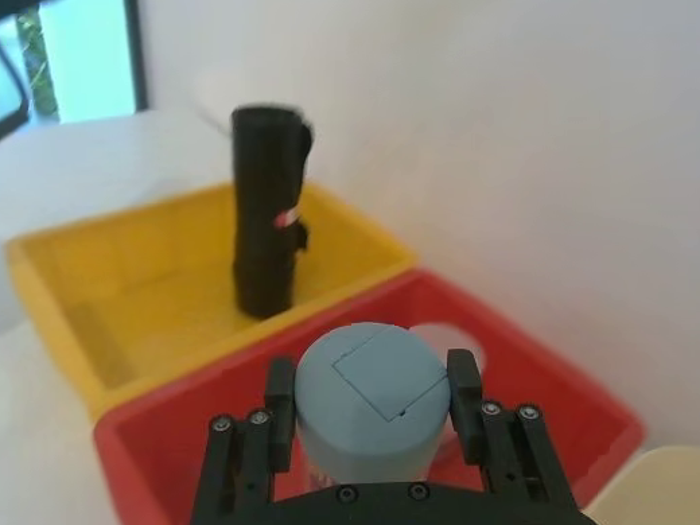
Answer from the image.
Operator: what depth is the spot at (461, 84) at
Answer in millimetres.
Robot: 375 millimeters
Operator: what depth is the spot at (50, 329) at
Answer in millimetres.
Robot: 300 millimeters
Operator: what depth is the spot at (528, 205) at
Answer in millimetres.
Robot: 364 millimeters
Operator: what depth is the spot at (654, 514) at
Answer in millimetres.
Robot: 264 millimeters
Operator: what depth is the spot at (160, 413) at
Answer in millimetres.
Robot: 263 millimeters
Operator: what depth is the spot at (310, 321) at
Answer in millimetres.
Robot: 311 millimeters
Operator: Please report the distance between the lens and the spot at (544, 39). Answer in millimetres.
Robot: 315 millimeters
